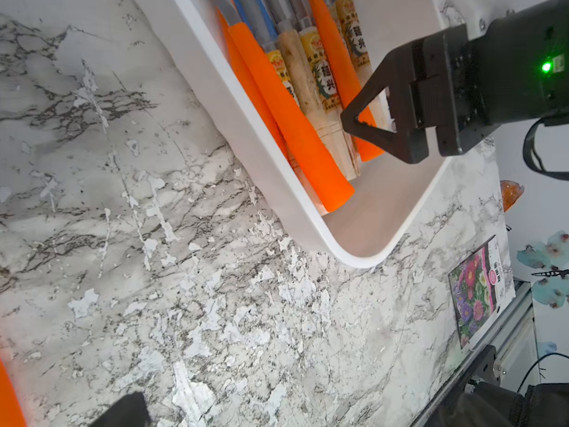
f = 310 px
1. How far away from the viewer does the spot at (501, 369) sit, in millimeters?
514 mm
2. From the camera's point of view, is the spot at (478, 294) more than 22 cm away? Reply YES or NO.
YES
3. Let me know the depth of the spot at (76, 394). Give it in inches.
7.2 in
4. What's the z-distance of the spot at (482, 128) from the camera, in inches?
7.0 in
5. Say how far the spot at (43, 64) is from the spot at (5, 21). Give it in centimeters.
2.3 cm
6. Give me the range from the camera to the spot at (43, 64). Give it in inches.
7.3 in
